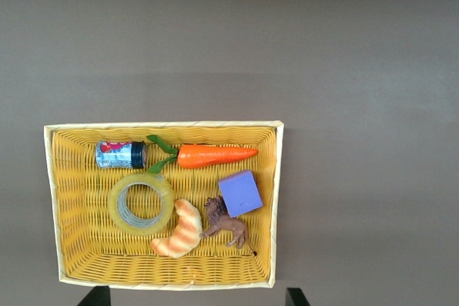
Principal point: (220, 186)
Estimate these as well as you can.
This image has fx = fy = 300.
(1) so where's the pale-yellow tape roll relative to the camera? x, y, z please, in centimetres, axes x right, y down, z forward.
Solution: (-14.4, 7.2, 52.5)
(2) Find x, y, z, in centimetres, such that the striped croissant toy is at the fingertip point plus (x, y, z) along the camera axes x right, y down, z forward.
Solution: (-5.3, 3.5, 37.4)
